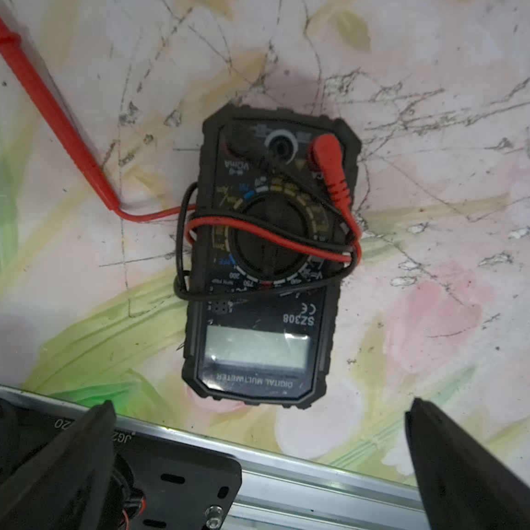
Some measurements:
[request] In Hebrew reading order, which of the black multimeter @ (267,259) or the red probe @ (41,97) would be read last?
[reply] The red probe.
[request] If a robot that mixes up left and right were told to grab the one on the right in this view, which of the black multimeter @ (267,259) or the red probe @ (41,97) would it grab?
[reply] The red probe.
